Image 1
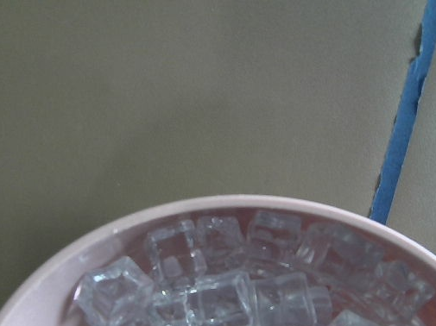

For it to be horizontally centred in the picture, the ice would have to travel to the right.
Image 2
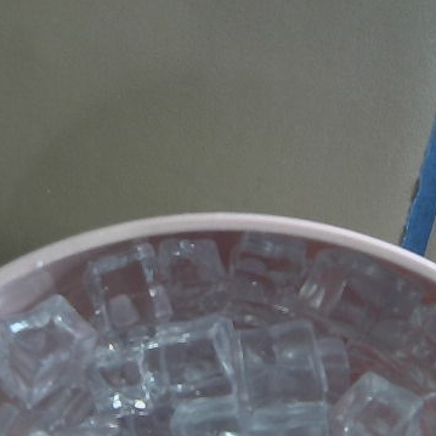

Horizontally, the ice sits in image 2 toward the left.
